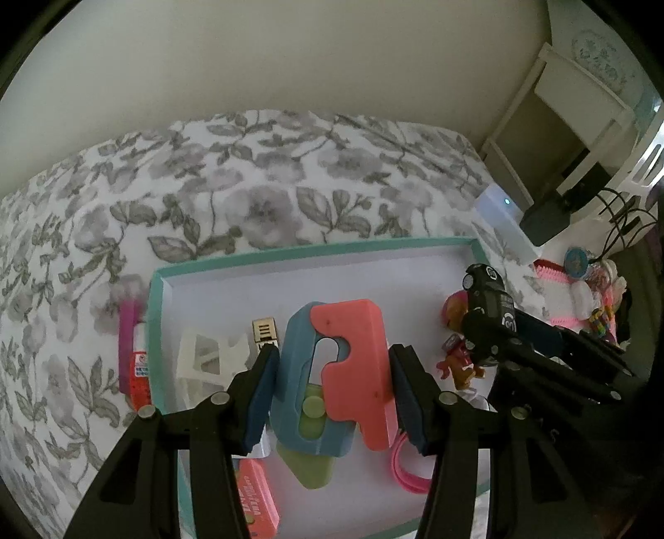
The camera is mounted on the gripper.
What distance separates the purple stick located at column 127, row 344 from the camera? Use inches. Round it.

6 inches

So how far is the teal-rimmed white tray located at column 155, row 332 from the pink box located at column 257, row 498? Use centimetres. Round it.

14 centimetres

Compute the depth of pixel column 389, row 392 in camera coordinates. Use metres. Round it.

0.10 metres

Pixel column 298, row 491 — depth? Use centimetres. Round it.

14 centimetres

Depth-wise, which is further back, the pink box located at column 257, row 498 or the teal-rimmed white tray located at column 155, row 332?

the teal-rimmed white tray

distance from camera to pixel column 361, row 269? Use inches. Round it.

9 inches

